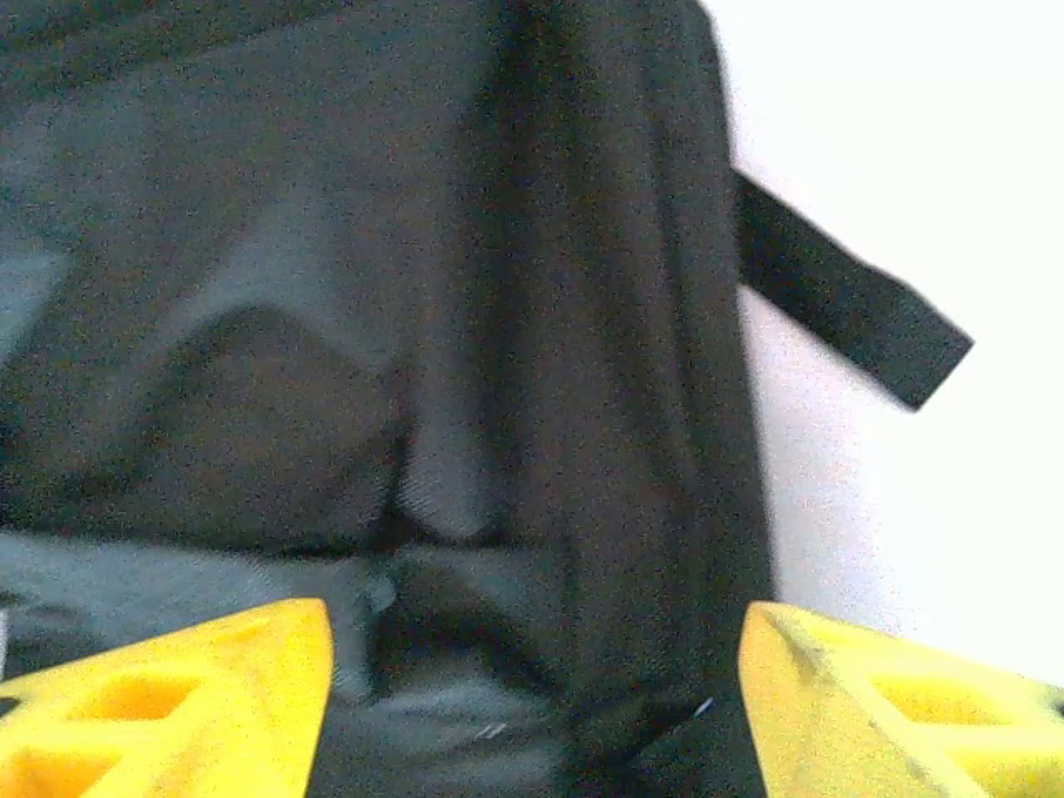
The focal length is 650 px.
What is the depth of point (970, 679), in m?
0.069
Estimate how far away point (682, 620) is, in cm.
15.5
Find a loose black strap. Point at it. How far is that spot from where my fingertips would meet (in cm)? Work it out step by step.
Where the fingertips would meet: pixel (538, 633), depth ≈ 9.4 cm
Loose black strap: pixel (848, 316), depth ≈ 19.0 cm
Forward = object depth - fingertip depth = 19.0 - 9.4 = 9.6 cm
Right of the fingertips ≈ 9.3 cm
Down from the fingertips ≈ -5.7 cm
Distance = sqrt(forward^2 + right^2 + down^2) = sqrt(9.6^2 + 9.3^2 + (-5.7)^2) = 14.5 cm
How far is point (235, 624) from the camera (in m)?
0.082
